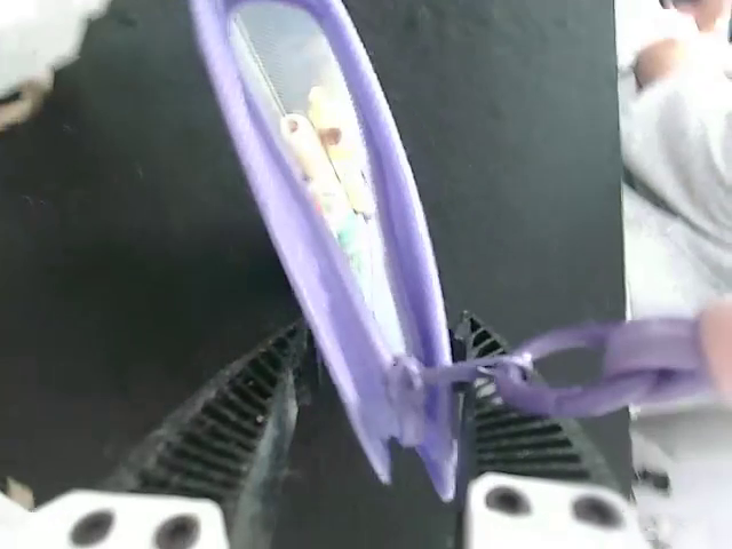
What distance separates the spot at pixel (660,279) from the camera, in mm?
589 millimetres

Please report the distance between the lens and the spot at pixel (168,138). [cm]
26.8 centimetres

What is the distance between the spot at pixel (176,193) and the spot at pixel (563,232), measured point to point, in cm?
33.7 centimetres

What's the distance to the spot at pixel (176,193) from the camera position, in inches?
10.5 inches

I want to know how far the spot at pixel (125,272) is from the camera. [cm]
25.1 centimetres

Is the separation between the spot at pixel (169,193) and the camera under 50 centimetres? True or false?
true

